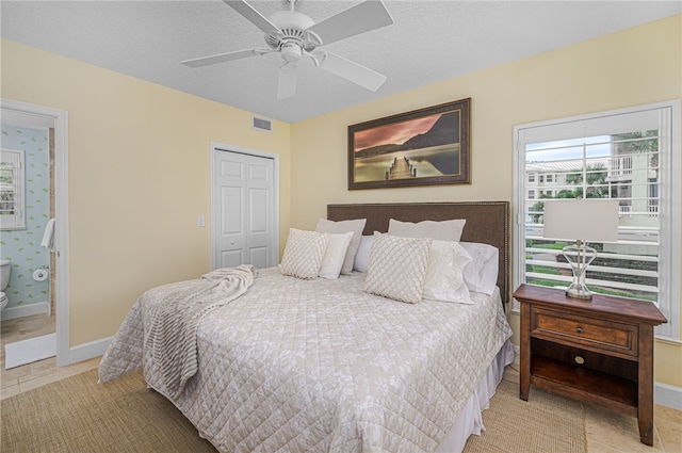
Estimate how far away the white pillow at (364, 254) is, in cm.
295.3
